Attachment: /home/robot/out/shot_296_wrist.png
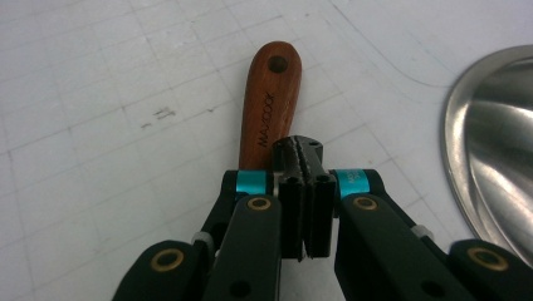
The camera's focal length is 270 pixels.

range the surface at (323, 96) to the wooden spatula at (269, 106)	4.1 centimeters
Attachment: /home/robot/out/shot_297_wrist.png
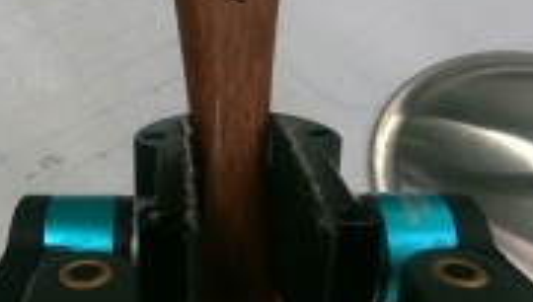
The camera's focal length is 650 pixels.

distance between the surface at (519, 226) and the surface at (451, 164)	3.3 centimeters
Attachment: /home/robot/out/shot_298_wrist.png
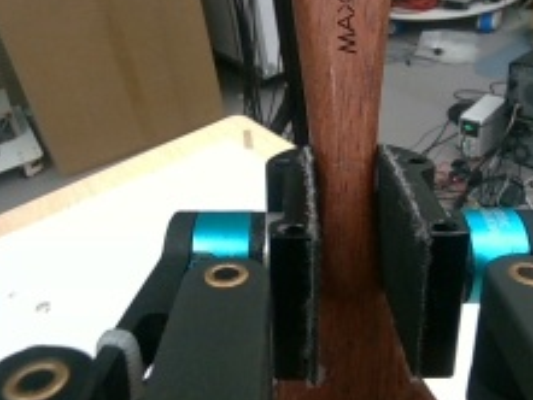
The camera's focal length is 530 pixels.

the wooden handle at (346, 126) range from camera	9.5 centimeters
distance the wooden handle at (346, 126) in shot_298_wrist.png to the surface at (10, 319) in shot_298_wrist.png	59.1 centimeters
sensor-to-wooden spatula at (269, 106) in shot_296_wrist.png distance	10.0 centimeters
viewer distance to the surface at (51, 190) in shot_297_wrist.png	23.6 centimeters
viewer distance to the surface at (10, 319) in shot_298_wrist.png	58.9 centimeters
